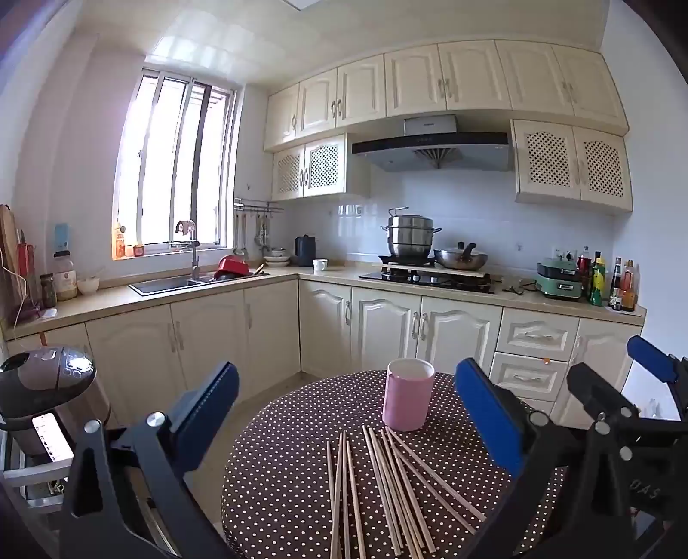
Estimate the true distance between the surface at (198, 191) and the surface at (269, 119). 3.2 ft
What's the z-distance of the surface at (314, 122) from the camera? 5.7 ft
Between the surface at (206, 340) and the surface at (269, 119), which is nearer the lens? The surface at (206, 340)
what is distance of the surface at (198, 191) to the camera 5.6 ft
